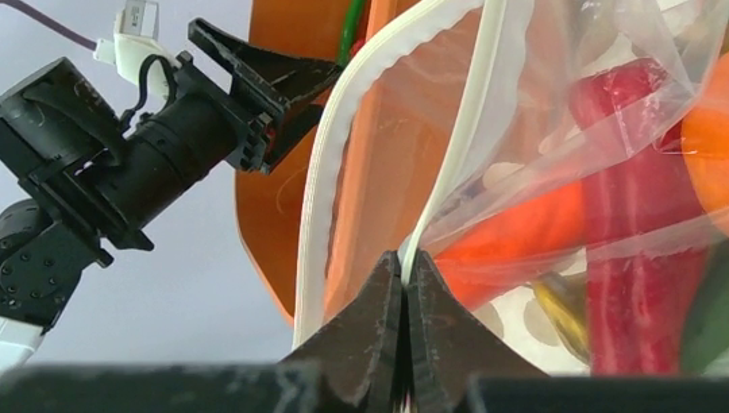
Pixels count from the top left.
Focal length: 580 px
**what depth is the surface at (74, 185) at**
around 0.385 metres

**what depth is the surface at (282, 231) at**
around 0.572 metres

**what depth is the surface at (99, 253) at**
around 0.397 metres

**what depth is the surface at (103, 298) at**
around 0.796 metres

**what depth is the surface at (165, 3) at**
around 0.770 metres

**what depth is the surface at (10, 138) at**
around 0.368 metres

